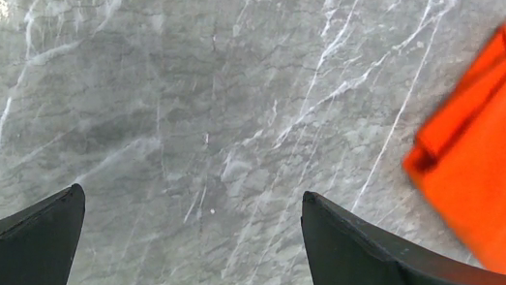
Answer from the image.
Query: Is the orange cloth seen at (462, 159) sitting left or right of the fingertips?
Result: right
Query: How far forward must the end effector still travel before its fingertips come level with the orange cloth (cm)? Leave out the unit.
Result: 14.3
